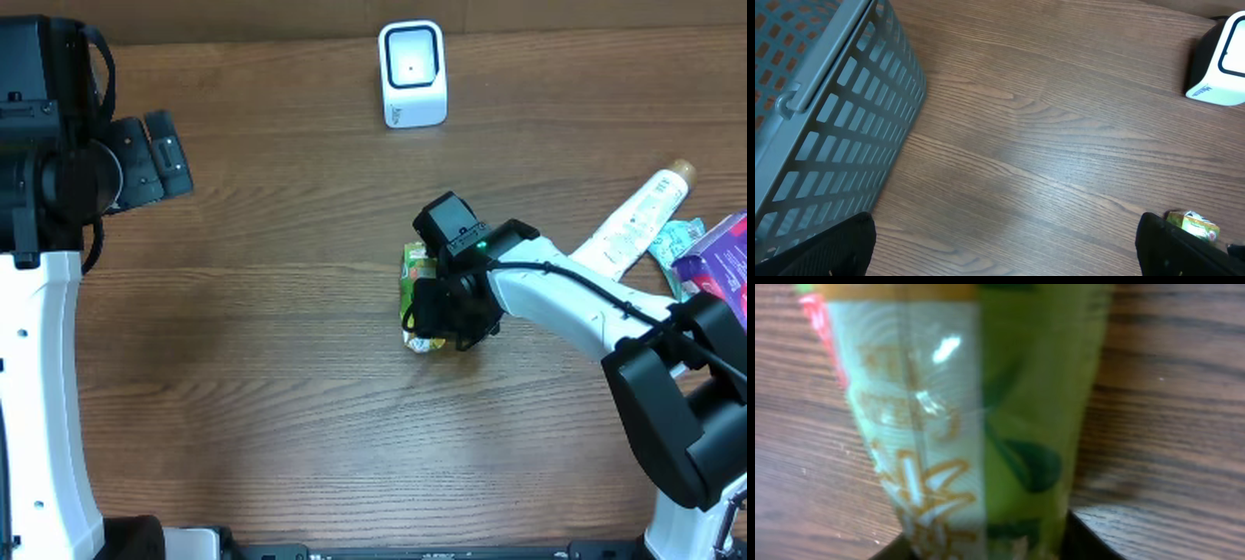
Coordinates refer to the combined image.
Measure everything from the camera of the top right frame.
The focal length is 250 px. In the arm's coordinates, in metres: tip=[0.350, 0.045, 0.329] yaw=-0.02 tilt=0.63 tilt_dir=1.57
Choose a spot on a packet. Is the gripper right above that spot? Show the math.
Packet: pixel (1194, 224)
Spot straight below the gripper: (1002, 193)
Error right in the picture ≈ 0.299 m
Error up in the picture ≈ -0.045 m
Picture right, in the arm's axes = (cos(yaw), sin(yaw)) = (cos(-0.02), sin(-0.02)) = (1.000, -0.020)
Picture up, in the arm's axes = (-sin(yaw), cos(yaw)) = (0.020, 1.000)
Move = error right · picture right + error up · picture up = 0.299 · (1.000, -0.020) + (-0.045) · (0.020, 1.000) = (0.298, -0.051) m
Goal = tip + move = (0.350, 0.045) + (0.298, -0.051) = (0.648, -0.006) m
Length of the move = √(0.298² + (-0.051)²) = 0.302 m
Lined up (within 0.02 m)? 0.302 ≥ 0.02, so no
